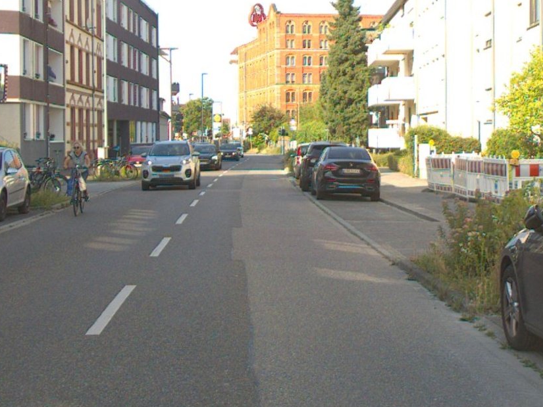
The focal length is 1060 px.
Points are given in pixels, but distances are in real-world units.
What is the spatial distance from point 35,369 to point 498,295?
450 centimetres

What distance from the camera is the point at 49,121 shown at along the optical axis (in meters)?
59.7

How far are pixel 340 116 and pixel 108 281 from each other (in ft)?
214

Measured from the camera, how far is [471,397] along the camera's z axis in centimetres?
653

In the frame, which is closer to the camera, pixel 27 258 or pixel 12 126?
pixel 27 258

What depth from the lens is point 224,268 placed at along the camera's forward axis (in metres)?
13.3

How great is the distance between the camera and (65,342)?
329 inches

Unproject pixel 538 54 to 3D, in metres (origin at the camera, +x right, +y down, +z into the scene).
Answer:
(8.18, -4.35, 32.24)

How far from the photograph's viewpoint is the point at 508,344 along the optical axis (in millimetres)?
8209

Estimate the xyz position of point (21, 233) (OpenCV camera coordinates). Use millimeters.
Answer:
(-4410, 507, 18878)

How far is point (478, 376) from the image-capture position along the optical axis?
706 cm

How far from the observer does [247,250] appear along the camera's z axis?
1544 centimetres

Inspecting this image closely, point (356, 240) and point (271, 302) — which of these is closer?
point (271, 302)

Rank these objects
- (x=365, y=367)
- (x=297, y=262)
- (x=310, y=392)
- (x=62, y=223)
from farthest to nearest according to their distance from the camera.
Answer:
1. (x=62, y=223)
2. (x=297, y=262)
3. (x=365, y=367)
4. (x=310, y=392)

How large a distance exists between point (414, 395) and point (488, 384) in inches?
24.3

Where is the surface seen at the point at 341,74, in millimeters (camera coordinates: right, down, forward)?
(5113, -9014, 77503)

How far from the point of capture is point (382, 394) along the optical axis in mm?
6599

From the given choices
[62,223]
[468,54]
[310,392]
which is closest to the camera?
[310,392]

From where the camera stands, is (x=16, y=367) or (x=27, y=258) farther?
(x=27, y=258)

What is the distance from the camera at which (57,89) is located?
5832 cm

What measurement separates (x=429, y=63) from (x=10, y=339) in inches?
1865

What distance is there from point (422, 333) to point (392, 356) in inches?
39.1

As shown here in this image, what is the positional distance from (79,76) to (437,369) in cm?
5998
